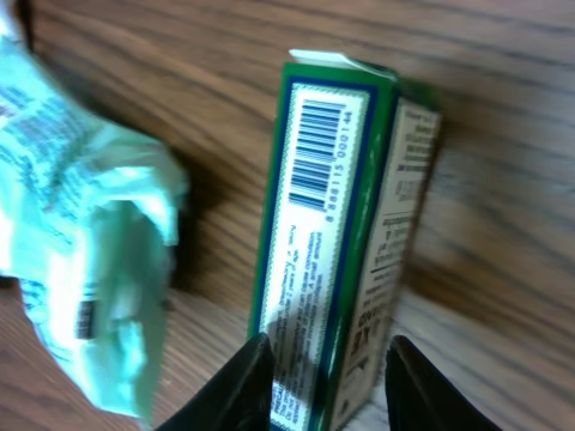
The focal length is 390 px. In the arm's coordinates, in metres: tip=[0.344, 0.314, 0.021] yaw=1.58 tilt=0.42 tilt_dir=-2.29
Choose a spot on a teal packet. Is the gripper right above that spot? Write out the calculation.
Teal packet: pixel (70, 184)
Going straight down, the gripper lands at: (327, 356)
Offset right in the image ≈ -0.067 m
Offset up in the image ≈ 0.041 m
Image right, in the arm's axes = (cos(yaw), sin(yaw)) = (cos(1.58), sin(1.58)) = (-0.009, 1.000)
Image up, in the arm's axes = (-sin(yaw), cos(yaw)) = (-1.000, -0.009)
Move = offset right × image right + offset up × image up = -0.067 × (-0.009, 1.000) + 0.041 × (-1.000, -0.009) = (-0.040, -0.067) m
Goal = tip + move = (0.344, 0.314) + (-0.040, -0.067) = (0.304, 0.247) m
Length of the move = √((-0.040)² + (-0.067)²) = 0.078 m
Lined up (within 0.02 m)? 0.078 ≥ 0.02, so no
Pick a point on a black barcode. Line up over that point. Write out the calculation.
Black barcode: pixel (320, 113)
Going straight down, the gripper lands at: (327, 356)
Offset right in the image ≈ -0.001 m
Offset up in the image ≈ 0.058 m
Image right, in the arm's axes = (cos(yaw), sin(yaw)) = (cos(1.58), sin(1.58)) = (-0.009, 1.000)
Image up, in the arm's axes = (-sin(yaw), cos(yaw)) = (-1.000, -0.009)
Move = offset right × image right + offset up × image up = -0.001 × (-0.009, 1.000) + 0.058 × (-1.000, -0.009) = (-0.058, -0.002) m
Goal = tip + move = (0.344, 0.314) + (-0.058, -0.002) = (0.286, 0.312) m
Length of the move = √((-0.058)² + (-0.002)²) = 0.058 m
Already lined up (within 0.02 m)? 0.058 ≥ 0.02, so no
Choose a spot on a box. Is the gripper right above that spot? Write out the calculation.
Box: pixel (357, 119)
Going straight down, the gripper lands at: (327, 356)
Offset right in the image ≈ 0.008 m
Offset up in the image ≈ 0.056 m
Image right, in the arm's axes = (cos(yaw), sin(yaw)) = (cos(1.58), sin(1.58)) = (-0.009, 1.000)
Image up, in the arm's axes = (-sin(yaw), cos(yaw)) = (-1.000, -0.009)
Move = offset right × image right + offset up × image up = 0.008 × (-0.009, 1.000) + 0.056 × (-1.000, -0.009) = (-0.056, 0.007) m
Goal = tip + move = (0.344, 0.314) + (-0.056, 0.007) = (0.288, 0.321) m
Length of the move = √((-0.056)² + 0.007²) = 0.056 m
Lined up (within 0.02 m)? 0.056 ≥ 0.02, so no
